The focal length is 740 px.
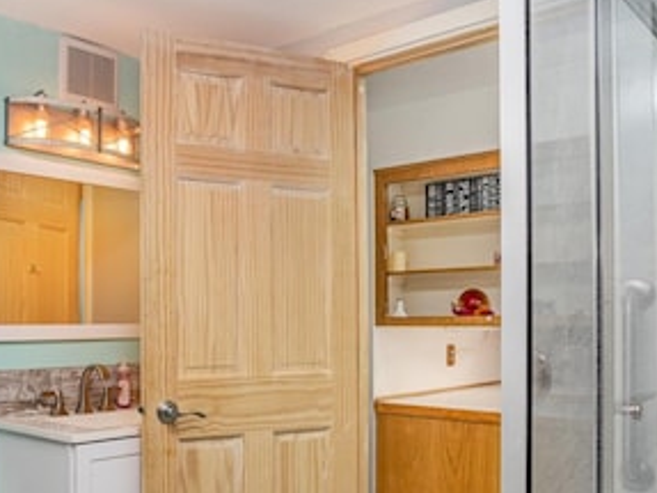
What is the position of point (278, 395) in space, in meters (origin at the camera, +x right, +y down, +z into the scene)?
(-0.17, 0.50, 2.42)

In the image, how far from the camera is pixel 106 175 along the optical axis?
2724 millimetres

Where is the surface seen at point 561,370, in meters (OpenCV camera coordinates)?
(0.37, 0.21, 1.29)

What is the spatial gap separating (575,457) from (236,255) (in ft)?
4.36

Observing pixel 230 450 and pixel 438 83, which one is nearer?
pixel 230 450

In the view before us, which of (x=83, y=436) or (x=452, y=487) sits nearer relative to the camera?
(x=83, y=436)

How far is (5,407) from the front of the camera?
2.32 meters

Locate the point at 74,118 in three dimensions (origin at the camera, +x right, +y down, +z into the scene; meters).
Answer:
(-0.93, -0.47, 2.62)

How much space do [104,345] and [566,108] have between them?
1925 millimetres

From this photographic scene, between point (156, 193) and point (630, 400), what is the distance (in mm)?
1401

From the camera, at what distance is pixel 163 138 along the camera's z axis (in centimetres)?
229

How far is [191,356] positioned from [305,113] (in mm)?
933

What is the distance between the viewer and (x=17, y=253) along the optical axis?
7.97 ft

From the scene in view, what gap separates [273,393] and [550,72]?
1429mm

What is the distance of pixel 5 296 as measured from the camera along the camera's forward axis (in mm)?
2370

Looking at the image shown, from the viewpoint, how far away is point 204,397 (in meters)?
2.26

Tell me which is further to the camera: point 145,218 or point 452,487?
point 452,487

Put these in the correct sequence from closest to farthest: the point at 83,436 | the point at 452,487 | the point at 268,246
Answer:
the point at 83,436 < the point at 268,246 < the point at 452,487

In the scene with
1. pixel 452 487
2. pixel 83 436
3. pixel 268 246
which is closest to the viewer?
pixel 83 436

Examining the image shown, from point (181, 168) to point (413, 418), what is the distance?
1694 mm

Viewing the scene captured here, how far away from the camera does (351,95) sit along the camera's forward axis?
273 cm

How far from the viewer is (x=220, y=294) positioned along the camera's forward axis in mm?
2333

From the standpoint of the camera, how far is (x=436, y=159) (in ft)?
12.4
